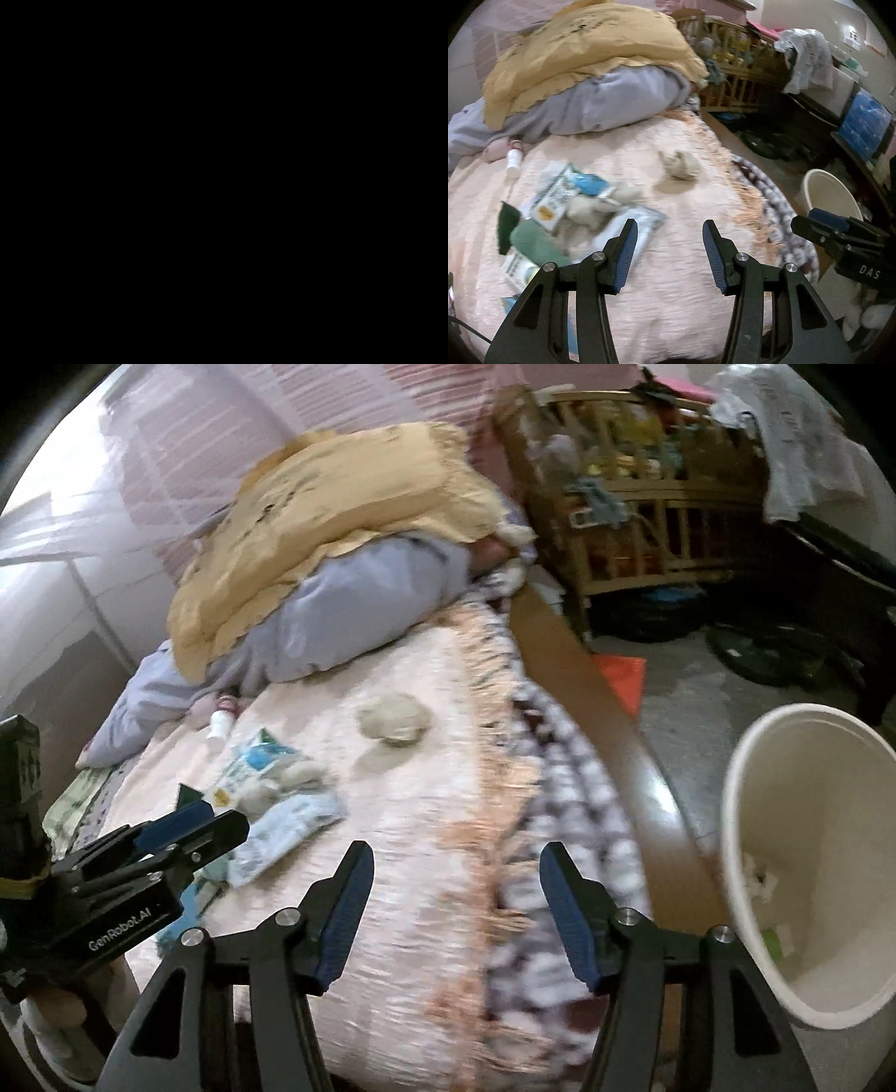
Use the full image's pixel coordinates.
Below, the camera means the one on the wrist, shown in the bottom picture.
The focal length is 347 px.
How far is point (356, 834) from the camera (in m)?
0.260
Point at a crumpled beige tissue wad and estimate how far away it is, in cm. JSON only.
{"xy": [394, 718], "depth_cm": 28.4}
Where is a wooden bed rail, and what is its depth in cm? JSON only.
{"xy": [604, 723], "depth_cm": 25.4}
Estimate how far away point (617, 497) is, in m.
0.627
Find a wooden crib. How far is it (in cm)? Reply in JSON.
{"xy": [633, 493], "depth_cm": 61.5}
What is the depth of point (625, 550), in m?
0.765
